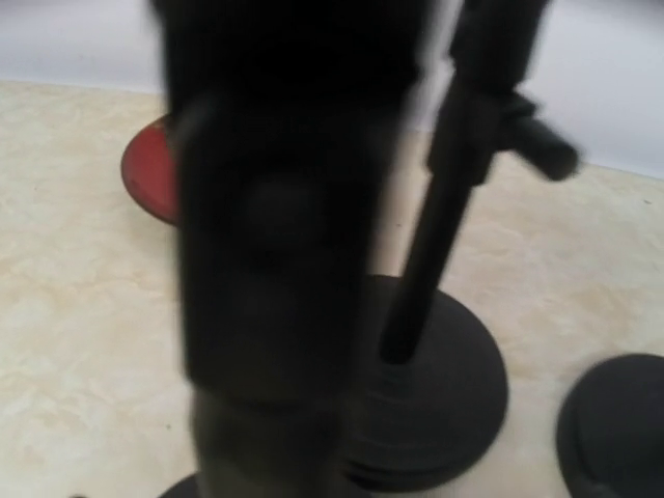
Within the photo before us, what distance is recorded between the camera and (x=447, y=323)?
9.77 inches

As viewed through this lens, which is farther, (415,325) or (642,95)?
(642,95)

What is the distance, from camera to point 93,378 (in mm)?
226

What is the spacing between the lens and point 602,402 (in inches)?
8.96

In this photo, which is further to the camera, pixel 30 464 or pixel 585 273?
pixel 585 273

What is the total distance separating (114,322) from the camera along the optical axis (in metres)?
0.25

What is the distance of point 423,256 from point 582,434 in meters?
0.12

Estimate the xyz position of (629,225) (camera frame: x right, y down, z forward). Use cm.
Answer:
(22.3, -1.7, 35.9)

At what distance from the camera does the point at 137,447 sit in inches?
8.05

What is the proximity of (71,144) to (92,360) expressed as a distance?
199mm

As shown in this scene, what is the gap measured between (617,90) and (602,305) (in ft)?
0.71

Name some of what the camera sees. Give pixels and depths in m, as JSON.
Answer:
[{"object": "thin post", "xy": [436, 228], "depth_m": 0.175}]

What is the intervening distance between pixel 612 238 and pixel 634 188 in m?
0.09

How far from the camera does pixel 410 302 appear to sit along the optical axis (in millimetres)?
201

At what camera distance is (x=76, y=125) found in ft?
1.26

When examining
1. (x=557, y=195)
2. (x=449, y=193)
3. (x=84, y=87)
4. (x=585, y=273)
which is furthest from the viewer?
(x=84, y=87)

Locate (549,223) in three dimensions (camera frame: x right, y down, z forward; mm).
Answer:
(153, -18, 349)

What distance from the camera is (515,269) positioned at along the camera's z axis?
309mm
